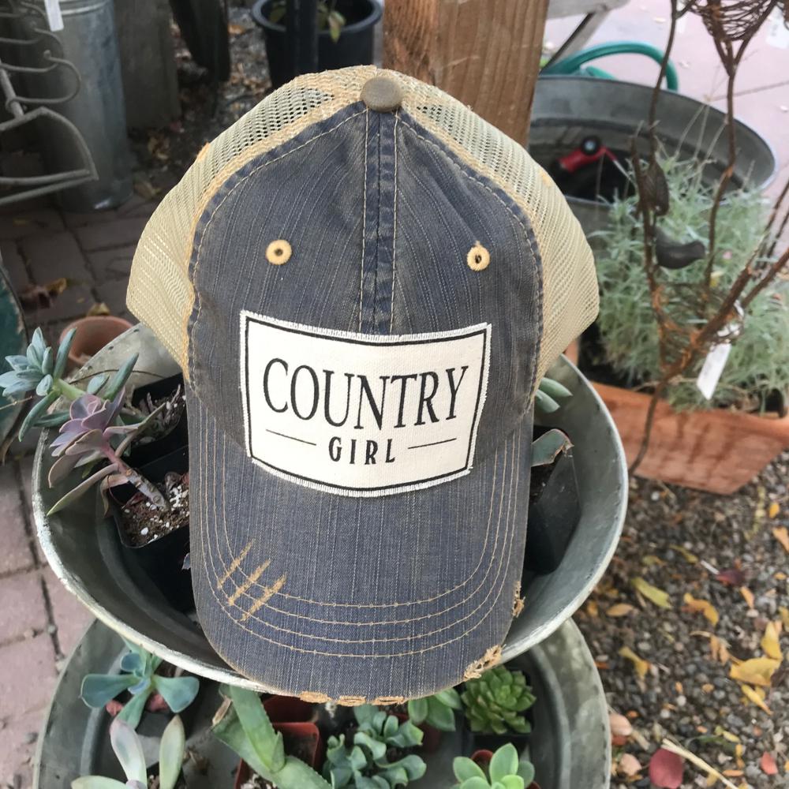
Input: How about the trucker hat, does it exceed 0.11 meters across? Reply YES or NO.
Output: YES
Input: camera to the small black seedling pot at (162, 549) distance pls
Give it in meters.
Output: 0.537 meters
Input: Say how far the trucker hat at (359, 379) is from the terracotta pot at (92, 336). Give it in meters.
Output: 0.397 meters
